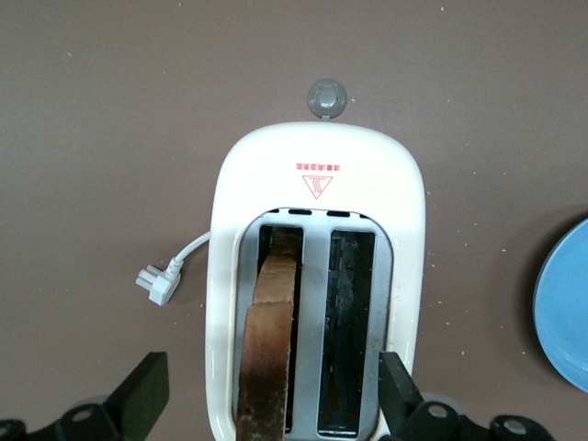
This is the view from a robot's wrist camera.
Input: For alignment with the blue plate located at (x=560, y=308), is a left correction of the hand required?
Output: No
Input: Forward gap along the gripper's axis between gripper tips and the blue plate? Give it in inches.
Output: 7.5 inches forward.
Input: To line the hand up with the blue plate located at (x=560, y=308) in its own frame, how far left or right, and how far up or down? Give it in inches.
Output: 10.9 inches right; 1.6 inches down.
